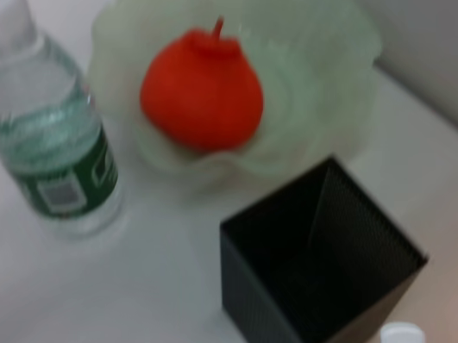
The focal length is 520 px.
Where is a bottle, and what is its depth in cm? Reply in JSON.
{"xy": [50, 140], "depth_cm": 27.6}
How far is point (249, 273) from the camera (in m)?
0.233
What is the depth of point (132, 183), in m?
0.381
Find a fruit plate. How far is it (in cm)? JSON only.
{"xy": [310, 43], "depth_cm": 44.4}
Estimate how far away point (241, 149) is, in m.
0.393
